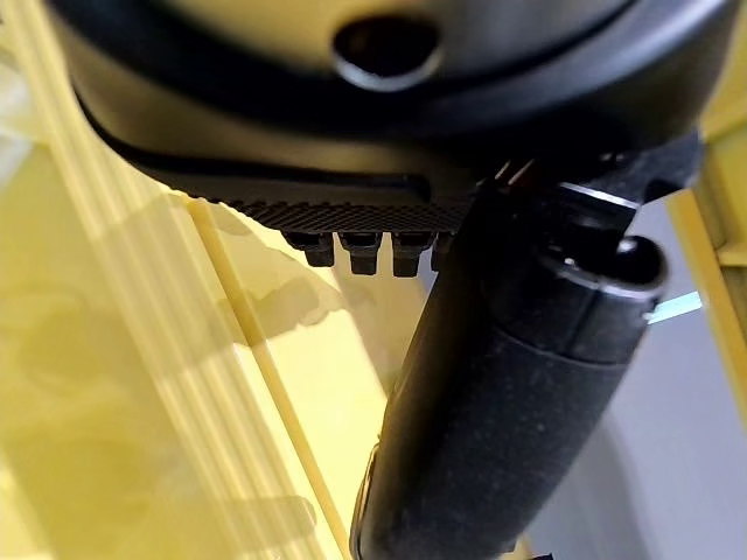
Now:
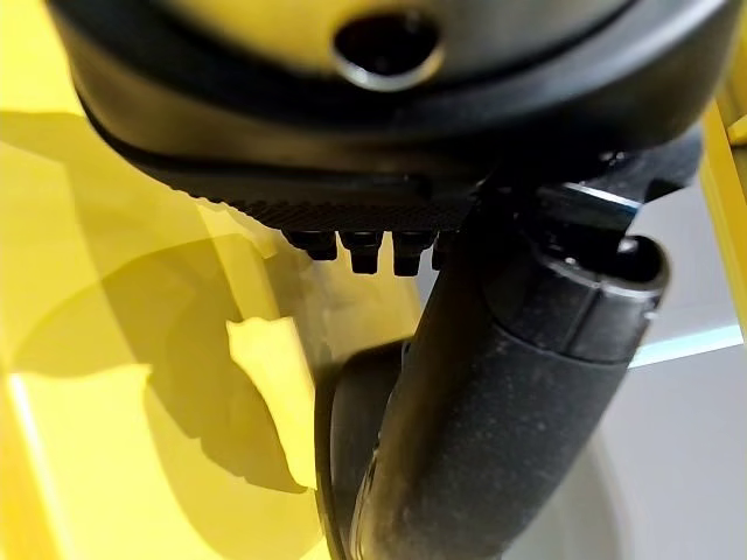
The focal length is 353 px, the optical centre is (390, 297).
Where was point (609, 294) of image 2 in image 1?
on the gripper
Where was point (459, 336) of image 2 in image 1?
on the gripper
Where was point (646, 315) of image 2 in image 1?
on the gripper
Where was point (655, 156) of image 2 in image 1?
on the gripper
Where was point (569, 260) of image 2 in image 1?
on the gripper
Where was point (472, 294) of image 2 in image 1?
on the gripper
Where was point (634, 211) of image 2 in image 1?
on the gripper
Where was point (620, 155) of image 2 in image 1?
on the gripper
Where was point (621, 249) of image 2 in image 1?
on the gripper
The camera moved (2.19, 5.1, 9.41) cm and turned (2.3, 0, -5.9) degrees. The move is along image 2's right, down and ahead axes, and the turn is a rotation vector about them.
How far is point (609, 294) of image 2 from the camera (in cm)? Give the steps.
In image 1: it moves with the camera, so can't triangulate
Depth ≈ 5.5 cm
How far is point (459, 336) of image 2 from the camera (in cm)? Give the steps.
In image 1: it moves with the camera, so can't triangulate
Depth ≈ 6.5 cm
